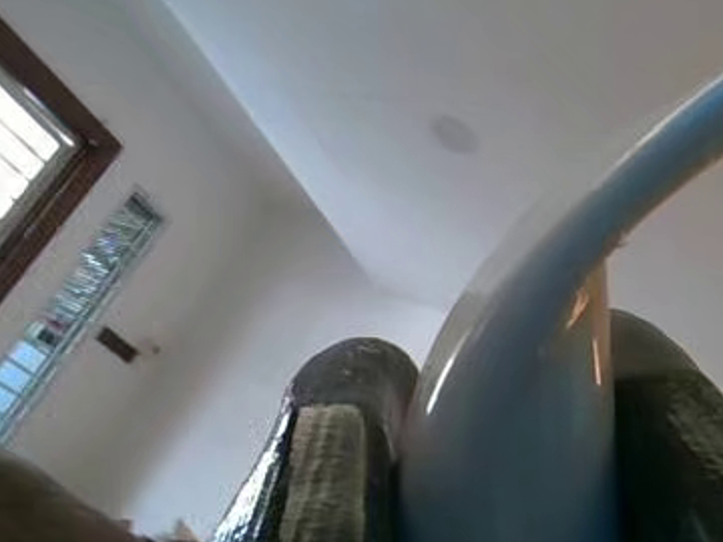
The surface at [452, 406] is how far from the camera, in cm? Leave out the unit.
6.6
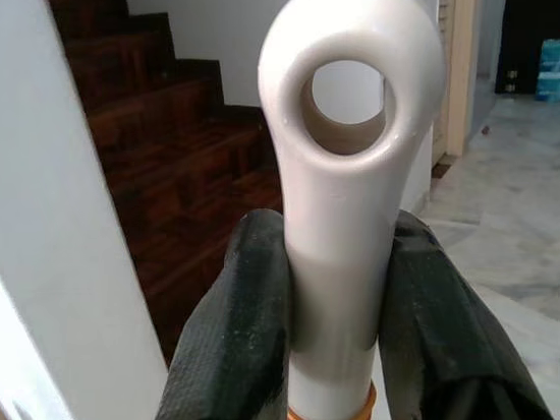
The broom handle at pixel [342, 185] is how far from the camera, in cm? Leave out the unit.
6.3
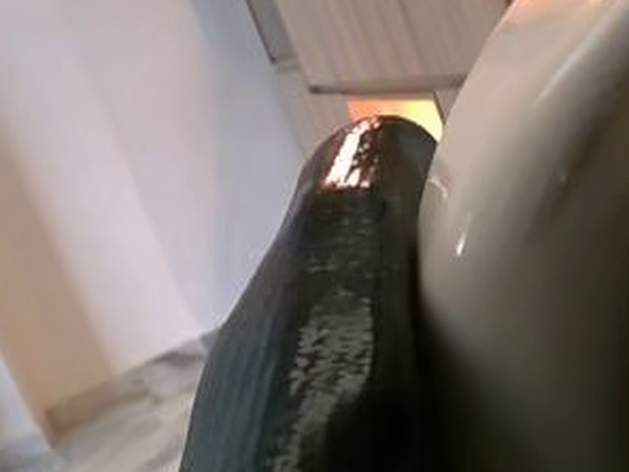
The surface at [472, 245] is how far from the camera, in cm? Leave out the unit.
6.5
